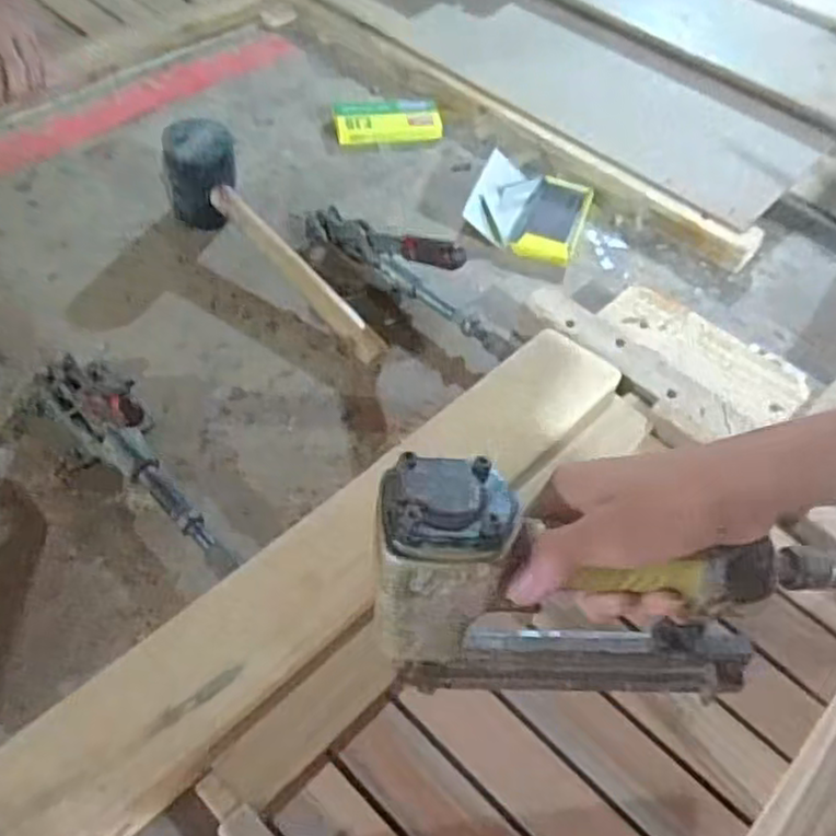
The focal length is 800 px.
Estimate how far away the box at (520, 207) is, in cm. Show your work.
Opposite edges: (472, 188), (580, 234)
Actual size ≈ 12.4 cm
Size in pixels = √((580 − 472)² + (234 − 188)²) = 117 px
Distance from the camera = focal length × actual size ÷ size in pixels = 800 × 12.4 ÷ 117 = 84.8 cm
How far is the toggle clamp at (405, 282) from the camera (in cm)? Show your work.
Opposite edges: (305, 217), (515, 346)
Actual size ≈ 22.6 cm
Size in pixels = √((515 − 305)² + (346 − 217)²) = 246 px
Distance from the camera = focal length × actual size ÷ size in pixels = 800 × 22.6 ÷ 246 = 73.5 cm
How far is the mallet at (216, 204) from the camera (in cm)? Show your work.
Opposite edges: (182, 119), (364, 365)
Actual size ≈ 28.8 cm
Size in pixels = √((364 − 182)² + (365 − 119)²) = 306 px
Distance from the camera = focal length × actual size ÷ size in pixels = 800 × 28.8 ÷ 306 = 75.3 cm
